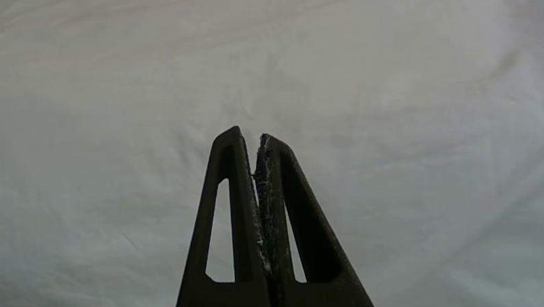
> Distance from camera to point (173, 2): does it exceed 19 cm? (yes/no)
Yes
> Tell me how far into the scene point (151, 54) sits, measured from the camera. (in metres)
~0.399 m
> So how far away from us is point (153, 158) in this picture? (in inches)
~13.5 in
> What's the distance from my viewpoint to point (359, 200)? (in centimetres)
~35.1 cm
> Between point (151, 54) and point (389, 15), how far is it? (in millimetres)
~233 mm
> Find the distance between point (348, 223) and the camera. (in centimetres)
~34.6 cm
